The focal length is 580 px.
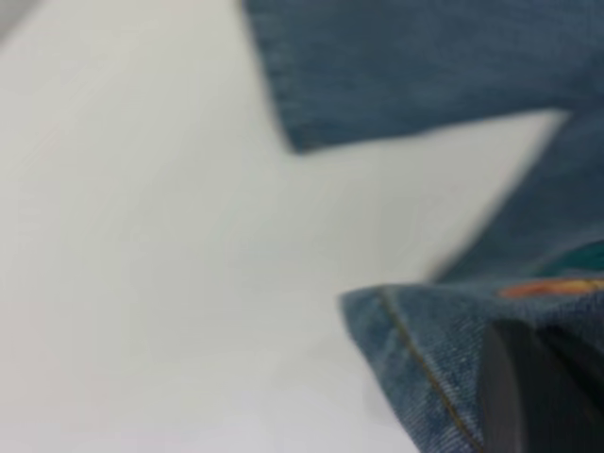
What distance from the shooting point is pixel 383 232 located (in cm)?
30.6

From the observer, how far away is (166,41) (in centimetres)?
35.3

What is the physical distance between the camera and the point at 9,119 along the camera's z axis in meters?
0.387

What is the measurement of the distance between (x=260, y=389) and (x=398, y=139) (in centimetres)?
15.6

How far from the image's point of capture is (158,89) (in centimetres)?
35.3

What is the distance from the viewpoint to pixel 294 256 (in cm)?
32.0

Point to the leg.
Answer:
(414, 359)

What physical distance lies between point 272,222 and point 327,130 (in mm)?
59

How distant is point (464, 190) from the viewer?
295 mm

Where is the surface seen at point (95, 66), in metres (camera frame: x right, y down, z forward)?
(-0.134, -0.105, 0.368)

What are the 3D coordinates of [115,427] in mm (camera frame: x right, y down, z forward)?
(-115, 117, 348)

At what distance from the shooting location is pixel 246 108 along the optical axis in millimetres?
335

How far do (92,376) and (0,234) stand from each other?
0.377 ft

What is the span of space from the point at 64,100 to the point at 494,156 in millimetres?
267

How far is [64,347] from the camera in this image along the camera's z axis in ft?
1.191
